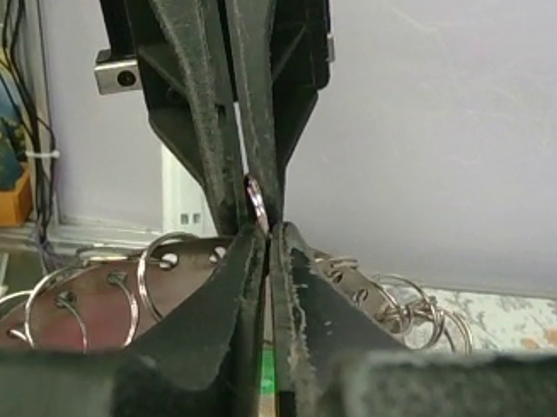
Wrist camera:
excess range of the spot at pixel (489,218) relative to the spot at pixel (501,397) (mm): 837
more remote of the spot at pixel (14,201) and the spot at pixel (329,342): spot at pixel (14,201)
the spot at pixel (333,322) z-depth (mm): 90
